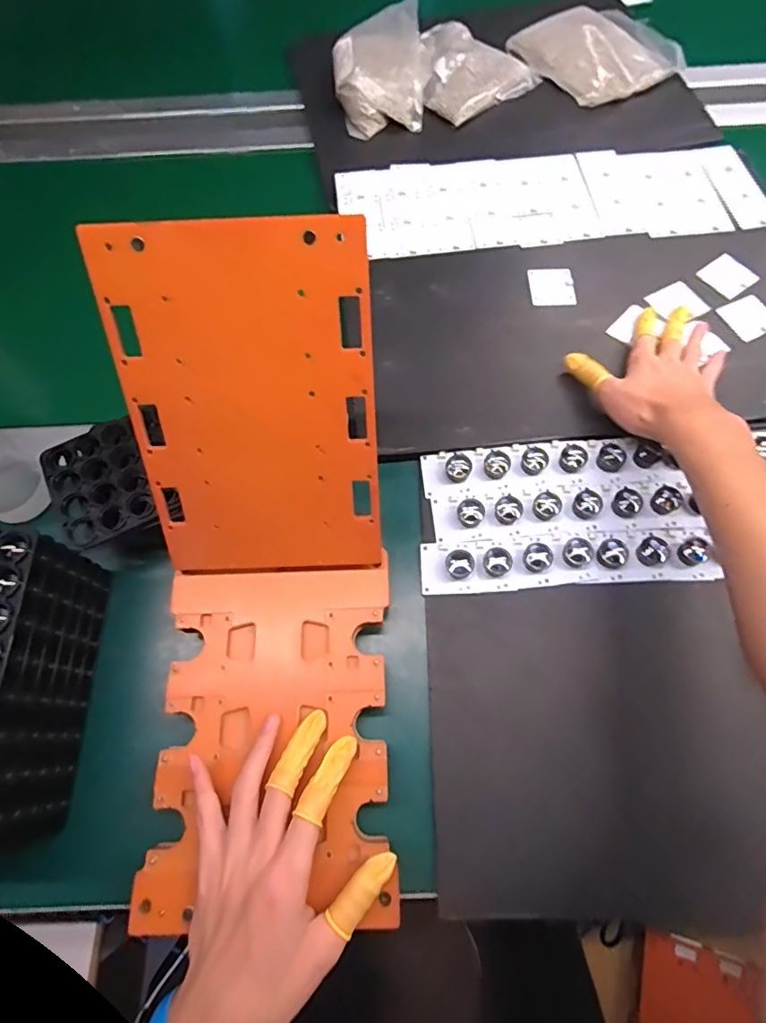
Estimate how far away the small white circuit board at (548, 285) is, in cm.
53.5
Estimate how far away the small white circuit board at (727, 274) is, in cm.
53.5
